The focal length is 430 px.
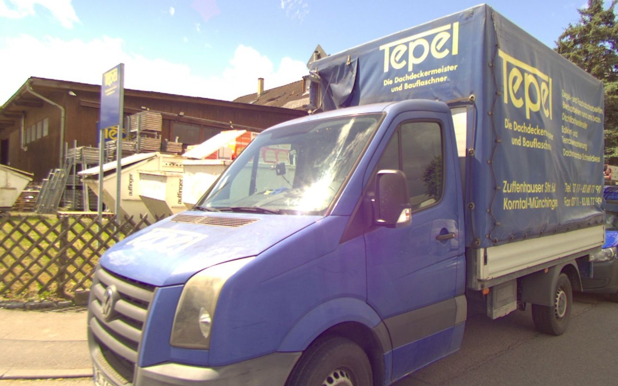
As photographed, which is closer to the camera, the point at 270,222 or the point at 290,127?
the point at 270,222

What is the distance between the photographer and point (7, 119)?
2763 centimetres

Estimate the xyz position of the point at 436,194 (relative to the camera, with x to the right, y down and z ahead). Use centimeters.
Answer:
(99, 1, 333)

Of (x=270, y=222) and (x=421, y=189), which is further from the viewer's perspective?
(x=421, y=189)

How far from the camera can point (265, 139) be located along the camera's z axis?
12.3 feet

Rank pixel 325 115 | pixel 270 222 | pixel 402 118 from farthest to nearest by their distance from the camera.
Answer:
1. pixel 325 115
2. pixel 402 118
3. pixel 270 222

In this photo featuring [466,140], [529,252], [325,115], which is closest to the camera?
[325,115]

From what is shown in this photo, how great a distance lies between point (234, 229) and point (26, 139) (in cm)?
2687

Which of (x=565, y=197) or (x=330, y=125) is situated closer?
(x=330, y=125)

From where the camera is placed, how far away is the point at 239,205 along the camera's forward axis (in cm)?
298

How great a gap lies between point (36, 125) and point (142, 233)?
2308 cm

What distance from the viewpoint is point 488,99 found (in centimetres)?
345

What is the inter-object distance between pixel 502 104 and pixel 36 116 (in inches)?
945

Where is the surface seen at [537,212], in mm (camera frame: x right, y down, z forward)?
(2084, 173, 3906)

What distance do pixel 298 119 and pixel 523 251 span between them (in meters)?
2.37

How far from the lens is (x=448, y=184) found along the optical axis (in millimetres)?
3285

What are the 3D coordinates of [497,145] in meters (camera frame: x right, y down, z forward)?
(1.55, -0.38, 3.53)

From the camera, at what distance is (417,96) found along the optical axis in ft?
12.8

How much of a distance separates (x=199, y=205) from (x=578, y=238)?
14.0 feet

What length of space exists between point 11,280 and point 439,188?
5162 mm

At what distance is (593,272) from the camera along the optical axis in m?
5.60

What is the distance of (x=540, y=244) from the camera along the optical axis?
13.6ft

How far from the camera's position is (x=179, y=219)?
3.05 meters
